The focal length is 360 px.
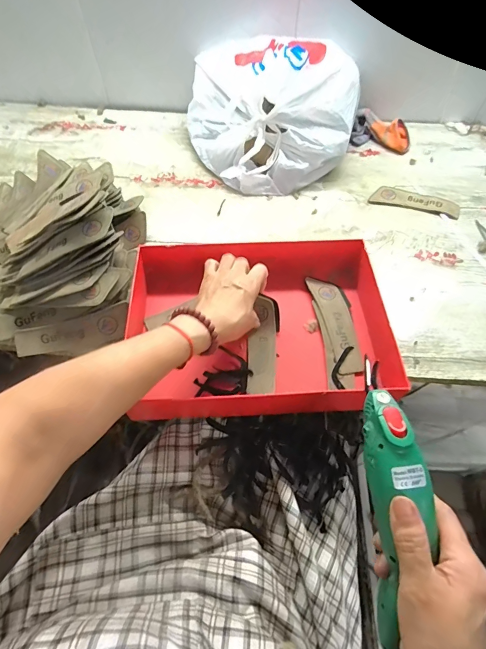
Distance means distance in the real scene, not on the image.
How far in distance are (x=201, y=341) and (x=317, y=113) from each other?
1.560 feet

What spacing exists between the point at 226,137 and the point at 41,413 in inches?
22.48

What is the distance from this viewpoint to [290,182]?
662 millimetres

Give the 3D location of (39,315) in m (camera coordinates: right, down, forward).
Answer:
(-0.276, -0.013, 0.491)

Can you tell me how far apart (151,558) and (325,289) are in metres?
0.407

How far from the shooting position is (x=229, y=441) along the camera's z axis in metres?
0.444

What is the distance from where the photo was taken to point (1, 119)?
81.6cm

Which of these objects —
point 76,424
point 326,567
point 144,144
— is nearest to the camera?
point 76,424

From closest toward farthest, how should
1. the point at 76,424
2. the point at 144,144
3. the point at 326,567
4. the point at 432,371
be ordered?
the point at 76,424 → the point at 326,567 → the point at 432,371 → the point at 144,144

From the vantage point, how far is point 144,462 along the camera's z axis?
407 millimetres

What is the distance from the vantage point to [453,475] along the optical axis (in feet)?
2.651

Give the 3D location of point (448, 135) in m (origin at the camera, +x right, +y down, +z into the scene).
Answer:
(0.446, -0.409, 0.786)

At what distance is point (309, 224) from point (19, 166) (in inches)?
22.71

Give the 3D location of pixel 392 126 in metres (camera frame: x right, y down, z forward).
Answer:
(0.309, -0.409, 0.751)

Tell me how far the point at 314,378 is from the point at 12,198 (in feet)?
1.948

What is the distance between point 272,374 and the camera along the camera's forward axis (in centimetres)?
46.8

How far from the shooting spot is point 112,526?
0.401m

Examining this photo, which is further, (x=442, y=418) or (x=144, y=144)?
(x=442, y=418)

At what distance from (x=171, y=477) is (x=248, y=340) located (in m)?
0.198

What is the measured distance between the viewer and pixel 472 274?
0.580m

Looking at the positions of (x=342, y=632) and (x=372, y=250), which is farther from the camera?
(x=372, y=250)

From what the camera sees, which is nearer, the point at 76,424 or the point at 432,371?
the point at 76,424

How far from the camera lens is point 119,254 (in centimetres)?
52.4
